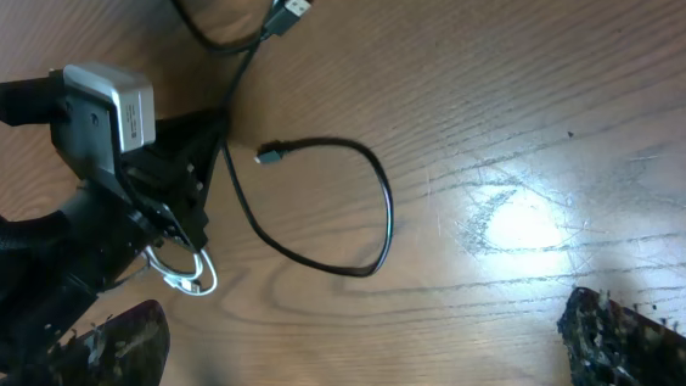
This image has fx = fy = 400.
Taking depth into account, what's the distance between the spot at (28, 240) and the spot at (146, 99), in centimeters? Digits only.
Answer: 9.9
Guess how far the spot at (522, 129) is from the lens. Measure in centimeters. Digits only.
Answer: 22.5
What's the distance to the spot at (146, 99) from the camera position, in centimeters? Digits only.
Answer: 22.7
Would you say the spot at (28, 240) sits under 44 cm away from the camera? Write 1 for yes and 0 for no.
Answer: 1
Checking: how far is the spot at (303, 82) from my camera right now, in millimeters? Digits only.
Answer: 280
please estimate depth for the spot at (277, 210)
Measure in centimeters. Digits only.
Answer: 35.0
